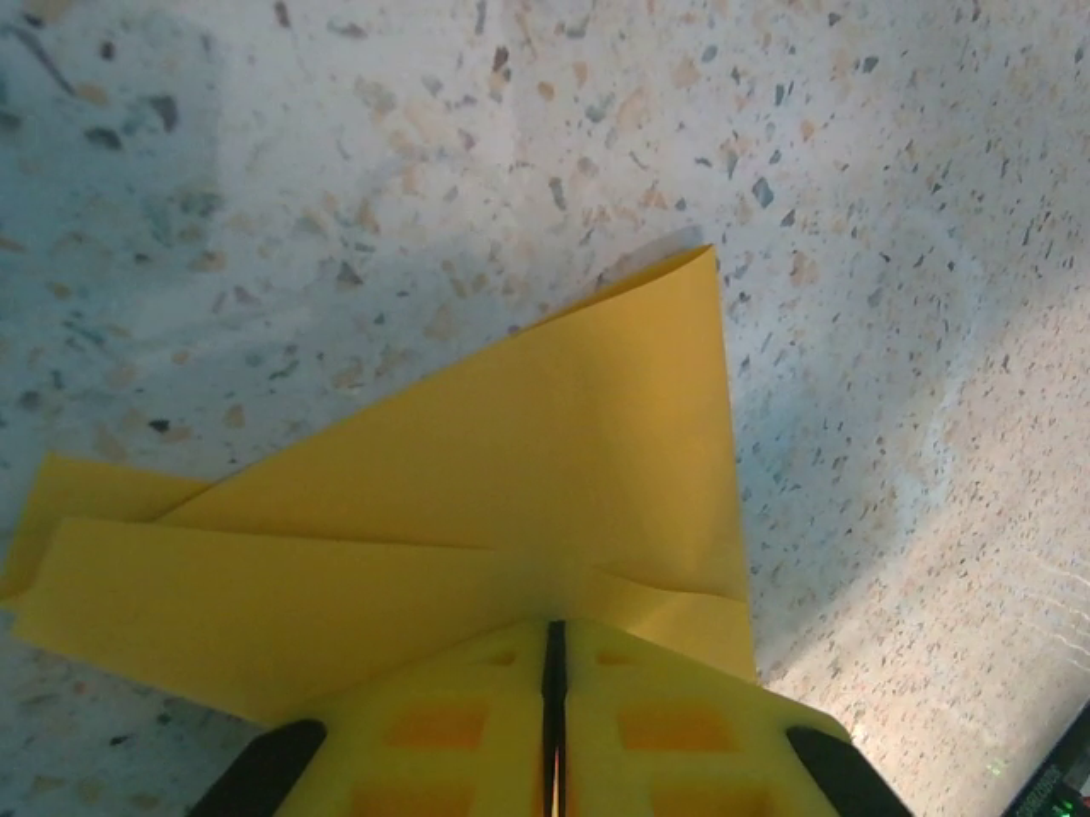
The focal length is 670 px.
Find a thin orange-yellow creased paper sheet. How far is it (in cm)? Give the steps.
Pixel: (550, 477)
Edge pixels: (20, 530), (732, 463)
Span in the image = √((732 - 20)² + (530 - 463)²) = 715 px
Real span ≈ 8.8 cm
Distance from the camera = focal length × real span / span in the image = 670 × 8.8 / 715 = 8.2 cm
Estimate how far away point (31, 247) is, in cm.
4.8
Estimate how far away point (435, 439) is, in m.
0.07
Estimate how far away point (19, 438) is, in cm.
5.1
